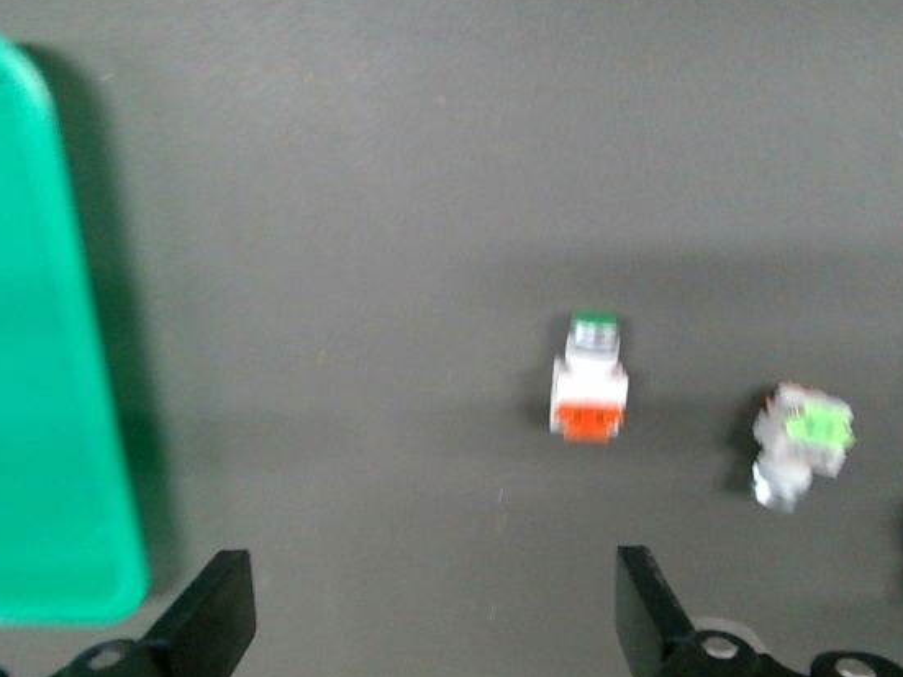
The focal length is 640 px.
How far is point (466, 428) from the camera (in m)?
0.37
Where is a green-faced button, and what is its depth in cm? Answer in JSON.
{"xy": [800, 433], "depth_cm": 33.2}
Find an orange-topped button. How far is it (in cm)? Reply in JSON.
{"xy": [590, 387], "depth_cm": 32.9}
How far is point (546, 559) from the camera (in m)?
0.40
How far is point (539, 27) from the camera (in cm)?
30.1
